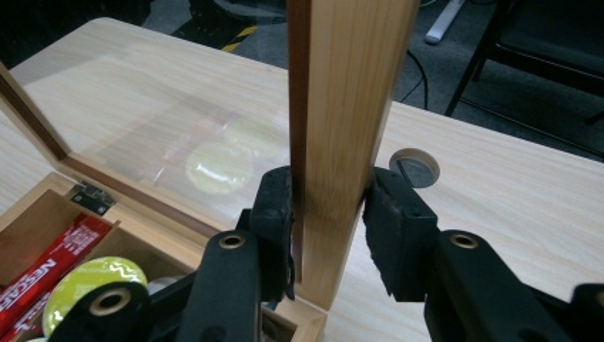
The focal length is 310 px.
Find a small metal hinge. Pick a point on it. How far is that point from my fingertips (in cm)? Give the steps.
Where the fingertips would meet: at (325, 188), depth ≈ 11.2 cm
Small metal hinge: at (91, 197), depth ≈ 22.0 cm
Ahead = object depth - fingertip depth = 22.0 - 11.2 = 10.8 cm
Right of the fingertips ≈ -15.9 cm
Down from the fingertips ≈ 1.3 cm
Straight-line distance = √(ahead² + right² + down²) = √(10.8² + (-15.9)² + 1.3²) = 19.3 cm
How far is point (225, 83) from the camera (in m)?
0.40
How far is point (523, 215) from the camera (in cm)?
27.9
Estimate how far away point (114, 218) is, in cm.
20.9
